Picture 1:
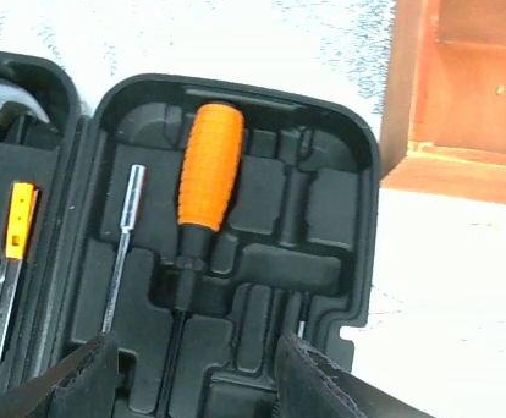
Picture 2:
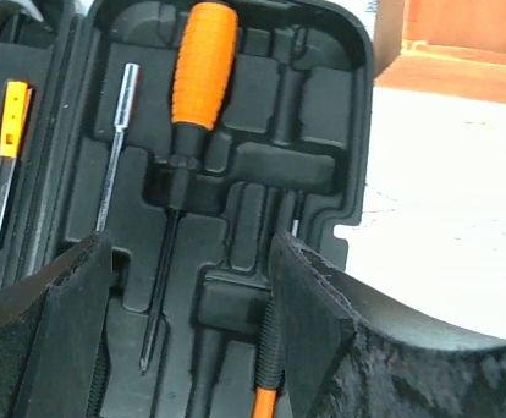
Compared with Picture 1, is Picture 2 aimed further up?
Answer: No
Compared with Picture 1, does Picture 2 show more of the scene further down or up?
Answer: Down
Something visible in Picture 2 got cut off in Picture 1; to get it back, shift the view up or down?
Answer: Down
